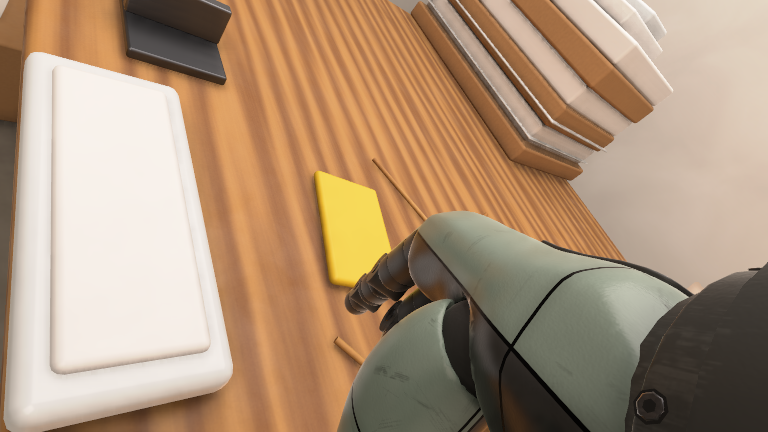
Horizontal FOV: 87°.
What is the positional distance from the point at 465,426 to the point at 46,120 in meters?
0.337

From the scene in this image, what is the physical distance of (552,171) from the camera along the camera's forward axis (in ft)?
3.726

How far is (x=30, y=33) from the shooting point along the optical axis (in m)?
0.359

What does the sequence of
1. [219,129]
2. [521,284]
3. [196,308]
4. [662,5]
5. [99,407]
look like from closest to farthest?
1. [521,284]
2. [99,407]
3. [196,308]
4. [219,129]
5. [662,5]

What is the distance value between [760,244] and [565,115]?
86.8cm

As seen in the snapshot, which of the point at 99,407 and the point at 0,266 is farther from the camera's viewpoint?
the point at 0,266

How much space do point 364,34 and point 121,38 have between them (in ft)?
1.864

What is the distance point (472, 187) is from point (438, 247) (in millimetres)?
658

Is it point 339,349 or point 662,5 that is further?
point 662,5

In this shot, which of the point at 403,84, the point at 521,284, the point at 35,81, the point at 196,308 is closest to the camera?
the point at 521,284

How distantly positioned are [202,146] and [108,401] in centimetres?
25.1

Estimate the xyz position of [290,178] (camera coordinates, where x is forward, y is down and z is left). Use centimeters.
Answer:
(45.2, -4.2, 10.4)

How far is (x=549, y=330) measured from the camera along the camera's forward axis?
0.066 metres

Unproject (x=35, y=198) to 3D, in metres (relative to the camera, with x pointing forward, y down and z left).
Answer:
(0.248, -0.011, 0.212)

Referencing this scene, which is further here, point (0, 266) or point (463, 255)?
point (0, 266)

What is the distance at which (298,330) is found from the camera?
1.121 feet

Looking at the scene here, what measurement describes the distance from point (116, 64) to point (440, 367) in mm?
448

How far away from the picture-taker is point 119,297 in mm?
238

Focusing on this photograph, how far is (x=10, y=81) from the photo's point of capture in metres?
0.980

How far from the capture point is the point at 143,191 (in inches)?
11.36

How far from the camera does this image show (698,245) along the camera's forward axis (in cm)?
136.5

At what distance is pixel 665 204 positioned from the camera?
1439 mm

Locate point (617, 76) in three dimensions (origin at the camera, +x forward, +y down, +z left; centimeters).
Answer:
(88.3, -30.2, -50.5)
